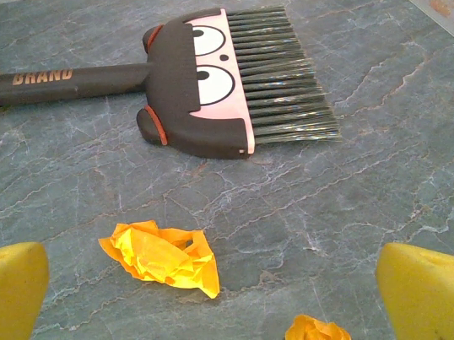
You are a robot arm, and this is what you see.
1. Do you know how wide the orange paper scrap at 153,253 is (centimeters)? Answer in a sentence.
The width of the orange paper scrap at 153,253 is 2.3 centimeters.
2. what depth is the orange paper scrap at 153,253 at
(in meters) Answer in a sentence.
The distance between the lens and the orange paper scrap at 153,253 is 0.143 meters.
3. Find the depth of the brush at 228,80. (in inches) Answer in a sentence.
The depth of the brush at 228,80 is 8.7 inches.
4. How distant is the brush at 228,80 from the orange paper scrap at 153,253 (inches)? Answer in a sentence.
Taking depth into account, the orange paper scrap at 153,253 and the brush at 228,80 are 4.8 inches apart.
